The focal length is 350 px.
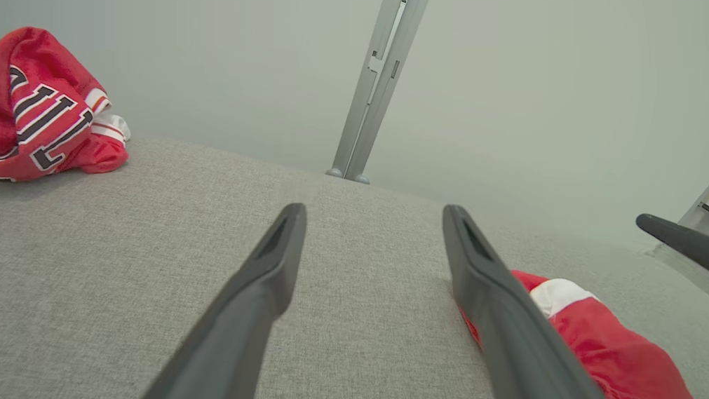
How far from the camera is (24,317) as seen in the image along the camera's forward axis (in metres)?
0.19

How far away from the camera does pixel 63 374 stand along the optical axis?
171mm

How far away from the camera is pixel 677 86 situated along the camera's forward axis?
73.4 cm

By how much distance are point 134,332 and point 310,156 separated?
23.26 inches

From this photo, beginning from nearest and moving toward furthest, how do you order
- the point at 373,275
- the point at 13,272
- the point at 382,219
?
the point at 13,272, the point at 373,275, the point at 382,219

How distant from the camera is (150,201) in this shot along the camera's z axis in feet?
0.98

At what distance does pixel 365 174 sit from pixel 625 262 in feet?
1.69

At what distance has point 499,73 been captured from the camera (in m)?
0.70

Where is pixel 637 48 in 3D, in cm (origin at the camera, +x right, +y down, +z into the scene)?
(60.4, -32.2, 68.6)

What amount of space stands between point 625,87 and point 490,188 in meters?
0.36

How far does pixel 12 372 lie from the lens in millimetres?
165

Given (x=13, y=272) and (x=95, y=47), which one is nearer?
(x=13, y=272)

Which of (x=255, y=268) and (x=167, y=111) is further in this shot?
(x=167, y=111)

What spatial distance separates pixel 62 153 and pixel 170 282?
0.501ft

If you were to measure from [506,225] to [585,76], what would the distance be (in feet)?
1.52

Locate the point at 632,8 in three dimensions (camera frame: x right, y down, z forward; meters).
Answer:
(0.561, -0.387, 0.645)

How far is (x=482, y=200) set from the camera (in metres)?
0.85

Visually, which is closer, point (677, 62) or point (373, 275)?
point (373, 275)

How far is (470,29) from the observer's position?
0.65m

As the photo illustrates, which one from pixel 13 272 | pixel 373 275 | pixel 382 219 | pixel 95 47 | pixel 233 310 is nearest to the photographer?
pixel 233 310

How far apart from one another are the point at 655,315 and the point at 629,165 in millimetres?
592

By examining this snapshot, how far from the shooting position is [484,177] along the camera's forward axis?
82.0 centimetres

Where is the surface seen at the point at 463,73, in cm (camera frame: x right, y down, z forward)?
(22.5, -26.1, 69.1)
